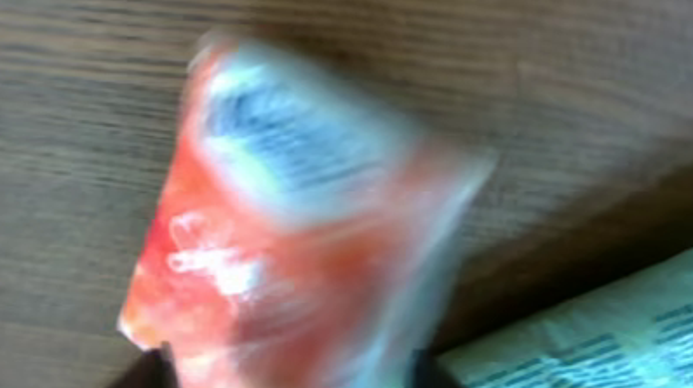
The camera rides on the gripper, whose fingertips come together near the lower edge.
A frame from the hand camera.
For pointing at the thin red crinkled plastic packet at pixel <291, 282>, the required shift in the wrist image is up.
